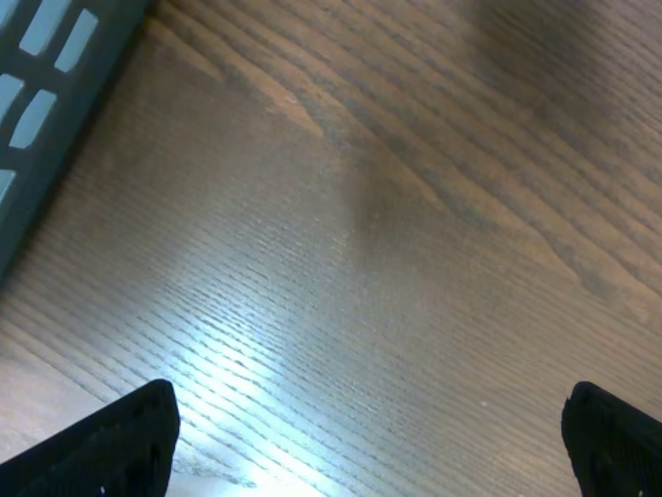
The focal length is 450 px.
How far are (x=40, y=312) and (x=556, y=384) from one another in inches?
11.16

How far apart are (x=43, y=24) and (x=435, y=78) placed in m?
0.172

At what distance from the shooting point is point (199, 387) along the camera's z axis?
24.8 centimetres

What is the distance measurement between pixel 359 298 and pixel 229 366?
7.9 centimetres

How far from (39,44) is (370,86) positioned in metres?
0.143

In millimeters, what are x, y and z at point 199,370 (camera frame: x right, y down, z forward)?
(-70, 66, 248)

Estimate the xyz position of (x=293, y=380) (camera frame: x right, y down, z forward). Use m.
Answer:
(-0.020, 0.072, 0.246)

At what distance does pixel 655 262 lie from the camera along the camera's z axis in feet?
0.769

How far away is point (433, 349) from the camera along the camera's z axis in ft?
0.794

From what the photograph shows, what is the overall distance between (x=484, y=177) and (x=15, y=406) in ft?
0.922

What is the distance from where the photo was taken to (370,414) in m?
0.245

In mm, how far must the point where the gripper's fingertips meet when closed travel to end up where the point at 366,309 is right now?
148

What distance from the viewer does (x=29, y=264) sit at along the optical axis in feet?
0.816

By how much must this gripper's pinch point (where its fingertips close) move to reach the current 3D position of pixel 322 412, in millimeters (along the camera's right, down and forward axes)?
(-12, 56, 151)

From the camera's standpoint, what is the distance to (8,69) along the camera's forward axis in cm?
16.2

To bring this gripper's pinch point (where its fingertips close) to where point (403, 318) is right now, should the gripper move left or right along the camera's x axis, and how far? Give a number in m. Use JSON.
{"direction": "right", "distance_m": 0.033}

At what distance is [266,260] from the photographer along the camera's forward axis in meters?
0.243

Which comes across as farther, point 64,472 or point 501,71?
point 501,71

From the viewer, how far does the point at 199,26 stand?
239 millimetres

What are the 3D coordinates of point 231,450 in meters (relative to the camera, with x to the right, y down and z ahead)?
(-0.054, 0.111, 0.249)

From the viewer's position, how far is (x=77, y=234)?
247mm

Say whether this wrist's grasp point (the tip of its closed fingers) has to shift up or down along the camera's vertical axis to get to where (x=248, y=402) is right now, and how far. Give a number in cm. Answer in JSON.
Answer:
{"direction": "down", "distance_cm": 5.0}

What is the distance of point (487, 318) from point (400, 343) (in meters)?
0.050

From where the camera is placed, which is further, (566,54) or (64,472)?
(566,54)
